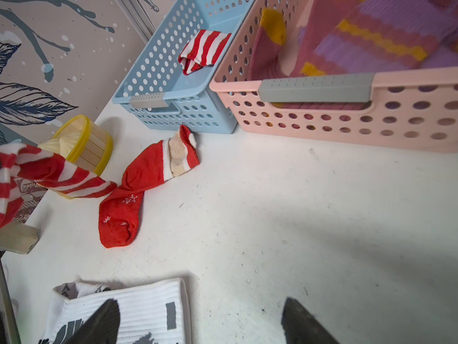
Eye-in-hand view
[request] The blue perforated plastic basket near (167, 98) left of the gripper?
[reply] yes
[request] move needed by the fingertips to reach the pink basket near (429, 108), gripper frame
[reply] In gripper coordinates, the offset from the fingertips to the pink basket near (429, 108) is 15.1 centimetres to the right, 6.9 centimetres up and 8.7 centimetres forward.
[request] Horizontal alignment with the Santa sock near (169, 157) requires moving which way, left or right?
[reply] In this image, the Santa sock near (169, 157) sits on the gripper's left.
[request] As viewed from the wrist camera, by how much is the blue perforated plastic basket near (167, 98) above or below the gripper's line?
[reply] The gripper's vertical error to the blue perforated plastic basket near (167, 98), expressed in its own frame, is 6.3 centimetres up.
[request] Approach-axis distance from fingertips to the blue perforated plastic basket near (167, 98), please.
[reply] The axial distance from the jaws to the blue perforated plastic basket near (167, 98) is 21.0 centimetres.
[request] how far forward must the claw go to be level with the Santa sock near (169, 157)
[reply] Along the gripper's pointing direction, the Santa sock near (169, 157) lies ahead of the fingertips by 25.0 centimetres.
